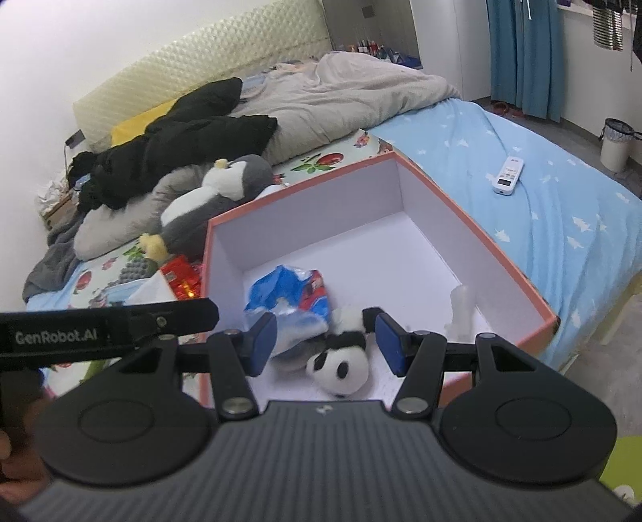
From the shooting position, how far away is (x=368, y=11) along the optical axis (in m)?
1.631

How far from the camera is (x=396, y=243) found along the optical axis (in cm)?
45.2

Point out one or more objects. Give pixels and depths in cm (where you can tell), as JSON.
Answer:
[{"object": "remote", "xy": [508, 176], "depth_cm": 48.6}, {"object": "bed", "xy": [561, 192], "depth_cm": 42.9}, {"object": "clear cup", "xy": [462, 305]}]

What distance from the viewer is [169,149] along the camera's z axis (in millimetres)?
657

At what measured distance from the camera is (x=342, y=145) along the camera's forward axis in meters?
0.744

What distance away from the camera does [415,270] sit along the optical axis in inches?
15.97

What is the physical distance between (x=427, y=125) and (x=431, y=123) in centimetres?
1.7

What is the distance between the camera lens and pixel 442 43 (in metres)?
1.524

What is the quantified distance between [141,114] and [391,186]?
180.0 cm

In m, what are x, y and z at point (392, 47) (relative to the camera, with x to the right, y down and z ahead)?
(0.467, -1.415, 1.726)

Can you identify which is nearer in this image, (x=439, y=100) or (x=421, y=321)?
(x=421, y=321)

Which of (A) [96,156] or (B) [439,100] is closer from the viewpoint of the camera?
(B) [439,100]

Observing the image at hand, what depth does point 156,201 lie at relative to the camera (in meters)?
0.682

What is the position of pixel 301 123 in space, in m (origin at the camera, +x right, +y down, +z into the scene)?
(-0.065, -0.325, 0.726)

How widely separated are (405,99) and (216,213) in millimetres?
630

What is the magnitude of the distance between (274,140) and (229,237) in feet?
1.190

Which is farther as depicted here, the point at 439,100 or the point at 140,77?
the point at 140,77

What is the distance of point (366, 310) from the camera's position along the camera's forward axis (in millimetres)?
329
